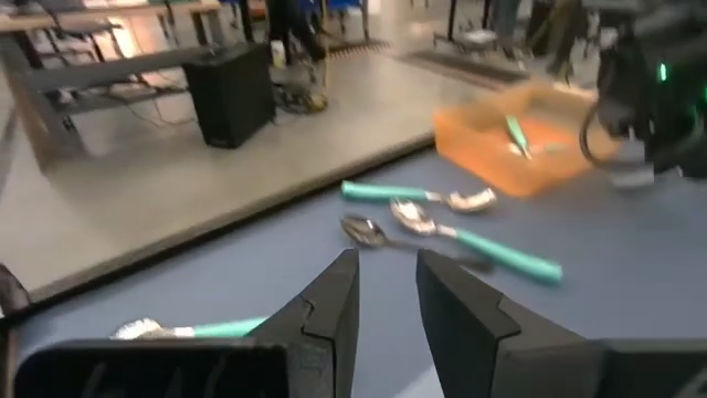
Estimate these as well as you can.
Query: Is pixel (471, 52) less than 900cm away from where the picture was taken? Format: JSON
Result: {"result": true}
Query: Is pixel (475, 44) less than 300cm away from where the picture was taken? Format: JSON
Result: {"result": false}
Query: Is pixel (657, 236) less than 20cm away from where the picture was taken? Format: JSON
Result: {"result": false}
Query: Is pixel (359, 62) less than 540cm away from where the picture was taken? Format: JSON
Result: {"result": true}
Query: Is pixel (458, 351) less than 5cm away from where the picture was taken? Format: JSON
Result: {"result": false}
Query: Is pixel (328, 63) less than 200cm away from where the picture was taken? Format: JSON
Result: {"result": false}
